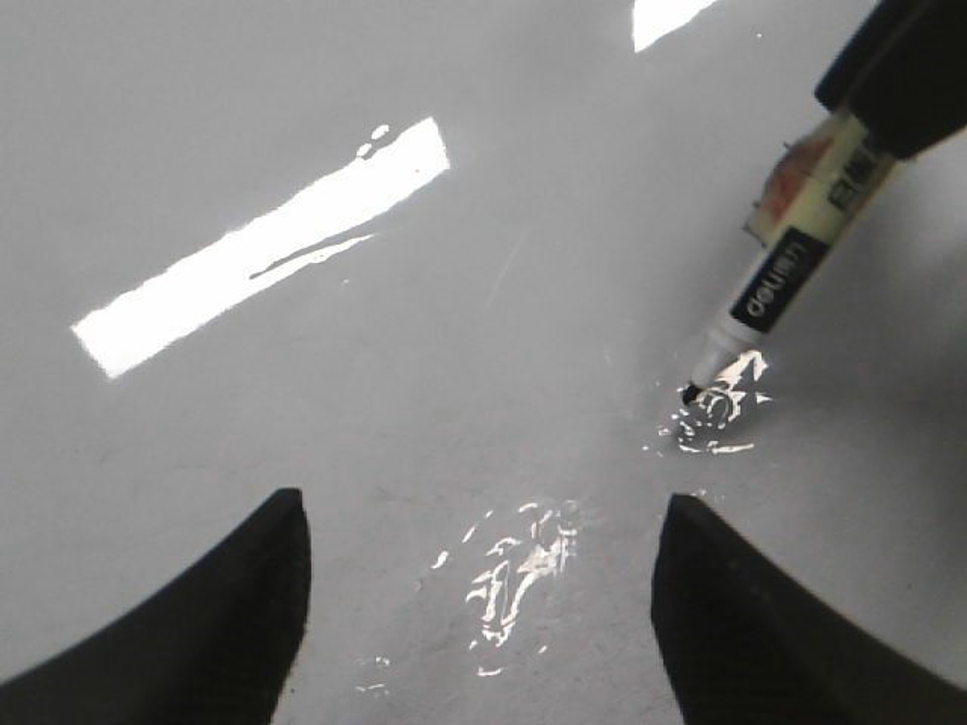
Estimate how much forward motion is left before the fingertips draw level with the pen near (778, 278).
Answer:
0.090 meters
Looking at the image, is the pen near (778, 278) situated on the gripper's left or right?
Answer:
right
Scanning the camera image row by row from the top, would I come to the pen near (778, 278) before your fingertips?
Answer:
yes
